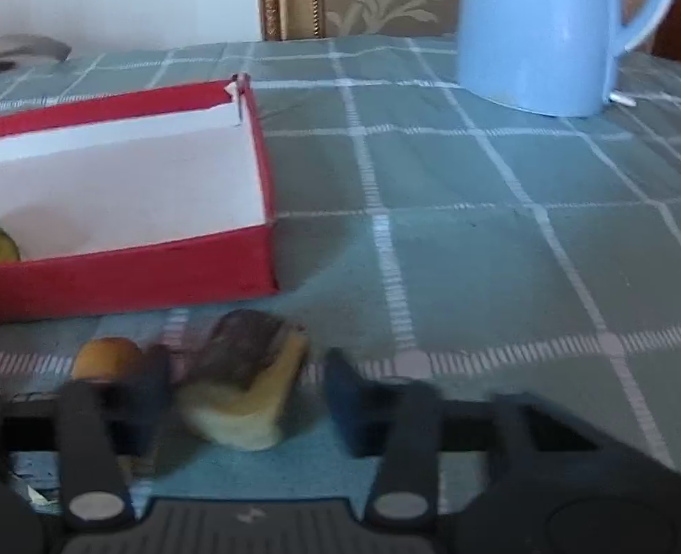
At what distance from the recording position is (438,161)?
0.32 metres

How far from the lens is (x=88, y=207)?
0.26m

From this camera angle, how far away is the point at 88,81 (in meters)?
0.46

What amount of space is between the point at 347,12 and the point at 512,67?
319mm

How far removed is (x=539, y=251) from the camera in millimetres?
247

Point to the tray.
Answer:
(21, 284)

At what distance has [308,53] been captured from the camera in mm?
521

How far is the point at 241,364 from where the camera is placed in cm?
12.7

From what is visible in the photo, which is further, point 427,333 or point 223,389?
point 427,333

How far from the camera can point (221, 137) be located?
12.97 inches

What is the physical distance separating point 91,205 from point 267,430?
0.653 ft

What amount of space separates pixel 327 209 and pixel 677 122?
37.5 centimetres

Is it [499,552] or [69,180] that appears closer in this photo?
[499,552]

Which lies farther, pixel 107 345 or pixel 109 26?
pixel 109 26

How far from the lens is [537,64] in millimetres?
380

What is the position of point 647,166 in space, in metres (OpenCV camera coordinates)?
(0.229, -0.073, 0.327)

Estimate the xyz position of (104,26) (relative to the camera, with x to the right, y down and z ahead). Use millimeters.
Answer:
(-348, -380, 661)

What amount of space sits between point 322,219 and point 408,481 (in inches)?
8.24
